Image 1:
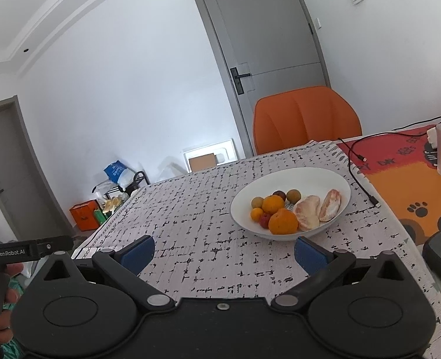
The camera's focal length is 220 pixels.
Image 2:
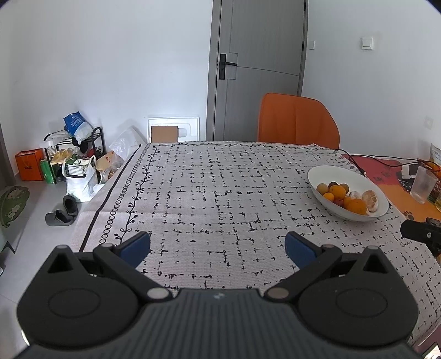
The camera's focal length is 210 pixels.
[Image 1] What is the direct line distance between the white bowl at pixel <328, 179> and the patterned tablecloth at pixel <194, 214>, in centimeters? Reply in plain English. Approximately 28.0 centimeters.
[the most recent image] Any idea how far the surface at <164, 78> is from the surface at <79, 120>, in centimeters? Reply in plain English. Straight line: 86.8 centimeters.
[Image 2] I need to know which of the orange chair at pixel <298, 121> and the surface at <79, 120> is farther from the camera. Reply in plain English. Farther: the surface at <79, 120>
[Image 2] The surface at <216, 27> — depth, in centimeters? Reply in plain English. Approximately 134.6 centimeters.
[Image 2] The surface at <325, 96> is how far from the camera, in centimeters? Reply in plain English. Depth: 134.9 centimeters.
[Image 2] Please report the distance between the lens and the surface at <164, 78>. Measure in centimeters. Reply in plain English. It's roughly 153.7 centimeters from the lens.
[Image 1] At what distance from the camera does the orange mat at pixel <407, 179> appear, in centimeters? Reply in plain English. The depth is 31.8 centimeters.
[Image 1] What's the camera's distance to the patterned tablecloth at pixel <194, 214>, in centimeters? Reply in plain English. Roughly 45.8 centimeters from the viewpoint.
